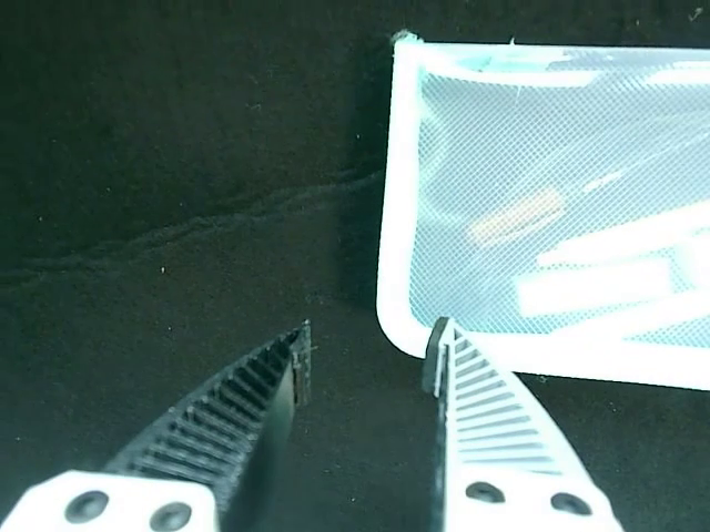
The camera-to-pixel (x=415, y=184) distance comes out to 0.228 m.
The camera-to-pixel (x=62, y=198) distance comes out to 0.259 m.
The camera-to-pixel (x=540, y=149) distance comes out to 0.219 m.
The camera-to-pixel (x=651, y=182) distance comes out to 0.214 m.
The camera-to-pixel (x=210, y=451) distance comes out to 0.089 m.
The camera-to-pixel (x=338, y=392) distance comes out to 0.255 m.
